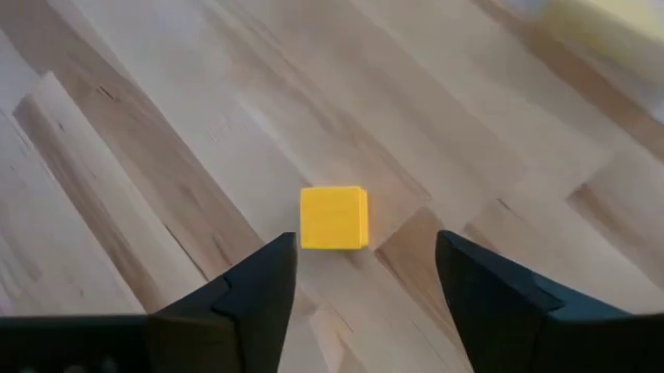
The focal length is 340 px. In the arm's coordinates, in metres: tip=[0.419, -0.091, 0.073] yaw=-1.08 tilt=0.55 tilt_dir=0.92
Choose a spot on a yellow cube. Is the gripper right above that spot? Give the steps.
Yellow cube: pixel (335, 205)
Spot straight below the gripper: (393, 239)
Gap right in the image ≈ -0.024 m
Gap up in the image ≈ 0.016 m
Image right, in the arm's axes = (cos(yaw), sin(yaw)) = (cos(-1.08), sin(-1.08)) = (0.471, -0.882)
Image up, in the arm's axes = (-sin(yaw), cos(yaw)) = (0.882, 0.471)
Move = gap right × image right + gap up × image up = -0.024 × (0.471, -0.882) + 0.016 × (0.882, 0.471) = (0.003, 0.029) m
New position = tip + move = (0.419, -0.091) + (0.003, 0.029) = (0.422, -0.062) m
Length of the move = √(0.003² + 0.029²) = 0.029 m
Lined up (within 0.02 m)? 0.029 ≥ 0.02, so no
